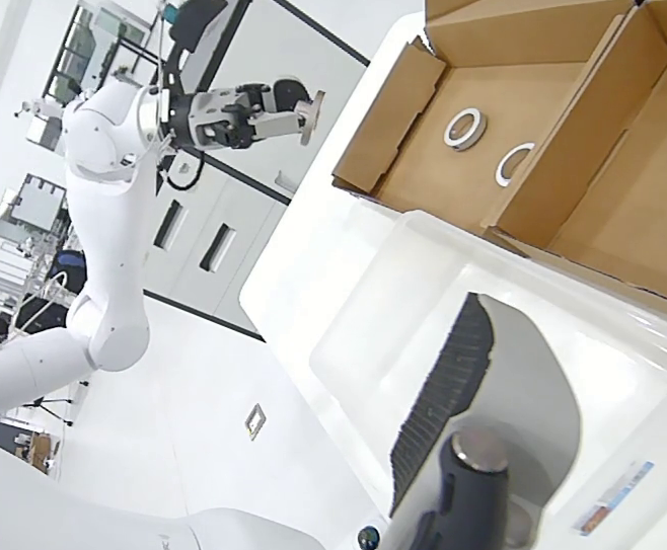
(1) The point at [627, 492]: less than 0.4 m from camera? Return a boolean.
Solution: True
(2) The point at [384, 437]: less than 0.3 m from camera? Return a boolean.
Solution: False
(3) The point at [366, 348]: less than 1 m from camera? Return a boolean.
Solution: True
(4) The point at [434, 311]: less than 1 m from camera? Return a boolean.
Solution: True
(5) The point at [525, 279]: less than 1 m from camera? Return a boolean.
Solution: True
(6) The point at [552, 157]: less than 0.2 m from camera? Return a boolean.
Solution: False
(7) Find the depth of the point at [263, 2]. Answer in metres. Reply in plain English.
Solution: About 0.982 m.
